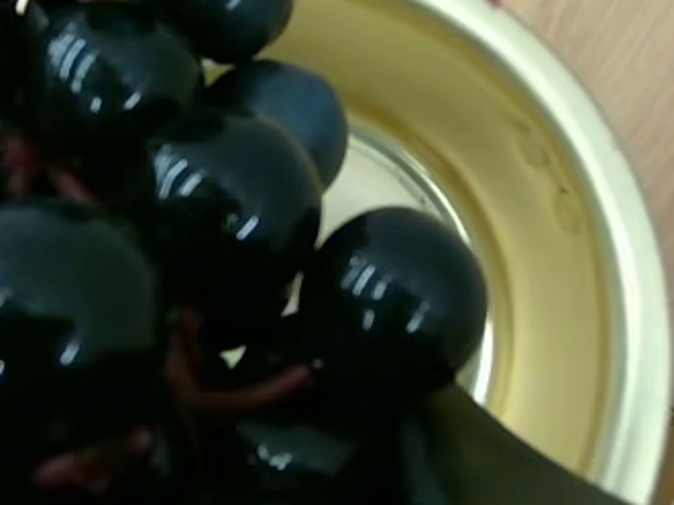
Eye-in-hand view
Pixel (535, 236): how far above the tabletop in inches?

2.0in

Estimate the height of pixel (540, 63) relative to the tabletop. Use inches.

2.9in

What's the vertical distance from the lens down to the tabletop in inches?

8.8in

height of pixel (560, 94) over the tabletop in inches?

2.9in

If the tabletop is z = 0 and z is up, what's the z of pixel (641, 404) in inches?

2.9in

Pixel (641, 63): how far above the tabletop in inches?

0.0in

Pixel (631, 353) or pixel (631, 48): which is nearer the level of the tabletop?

pixel (631, 48)

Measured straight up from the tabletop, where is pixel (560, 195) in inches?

2.5in

